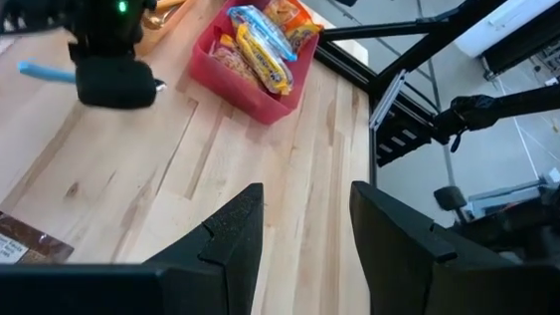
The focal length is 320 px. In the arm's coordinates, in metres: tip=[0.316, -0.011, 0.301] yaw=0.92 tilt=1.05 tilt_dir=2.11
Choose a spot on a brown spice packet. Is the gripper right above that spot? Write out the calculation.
Brown spice packet: at (3, 241)
Spot straight below the gripper: (128, 300)
Gap right in the image ≈ -0.122 m
Gap up in the image ≈ 0.041 m
Image right, in the arm's axes = (cos(yaw), sin(yaw)) = (cos(0.92), sin(0.92)) = (0.606, 0.796)
Image up, in the arm's axes = (-sin(yaw), cos(yaw)) = (-0.796, 0.606)
Move = gap right * image right + gap up * image up = -0.122 * (0.606, 0.796) + 0.041 * (-0.796, 0.606) = (-0.107, -0.072) m
Goal = tip + move = (0.316, -0.011) + (-0.107, -0.072) = (0.209, -0.083) m
Length of the move = sqrt((-0.107)^2 + (-0.072)^2) = 0.129 m
Lined up (within 0.02 m)? 0.129 >= 0.02, so no
